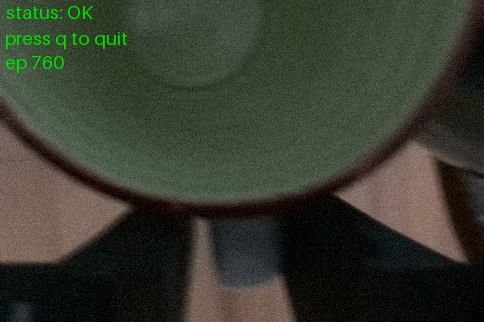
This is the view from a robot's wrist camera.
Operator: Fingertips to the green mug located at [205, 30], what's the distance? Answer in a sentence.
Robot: It's 4.5 centimetres.
